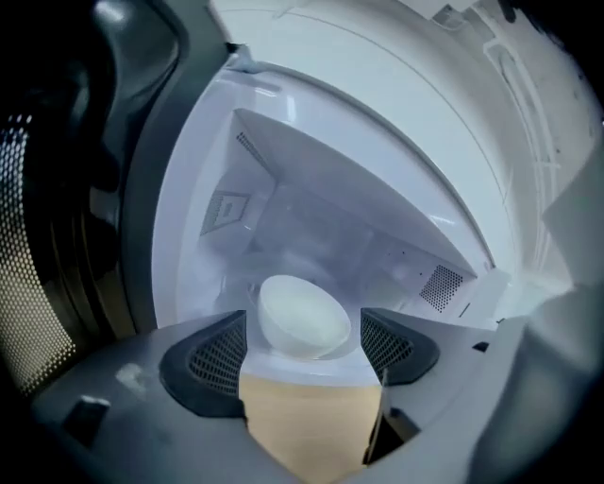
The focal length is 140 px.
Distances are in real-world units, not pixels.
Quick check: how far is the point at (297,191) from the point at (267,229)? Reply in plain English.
Estimated: 11.1 centimeters.
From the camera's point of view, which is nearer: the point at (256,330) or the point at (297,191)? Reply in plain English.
the point at (256,330)
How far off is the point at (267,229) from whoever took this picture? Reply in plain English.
Looks like 32.5 centimeters.
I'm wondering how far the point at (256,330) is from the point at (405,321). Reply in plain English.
About 13.0 centimeters apart.
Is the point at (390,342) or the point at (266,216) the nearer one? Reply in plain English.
The point at (390,342).
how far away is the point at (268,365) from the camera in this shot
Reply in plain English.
I'd say 10.3 centimeters.
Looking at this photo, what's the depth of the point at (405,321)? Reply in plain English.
The point at (405,321) sits about 5.7 centimeters away.
